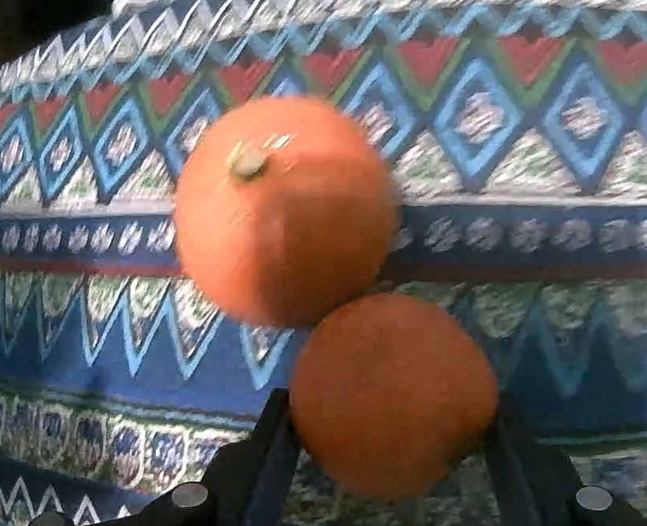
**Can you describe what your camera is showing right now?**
Two round orange fruits are on a colourful cloth with zigzag and diamond patterns, and the lower one is between the black gripper fingers.

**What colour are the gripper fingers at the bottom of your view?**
Black

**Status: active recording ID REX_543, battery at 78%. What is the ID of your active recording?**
REX_543

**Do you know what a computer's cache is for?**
A cache keeps frequently used data close at hand so it can be accessed faster.

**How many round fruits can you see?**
Two

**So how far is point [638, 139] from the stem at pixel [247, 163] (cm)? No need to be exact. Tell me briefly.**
Straight-line distance, point [638, 139] to the stem at pixel [247, 163]: 13 centimetres.

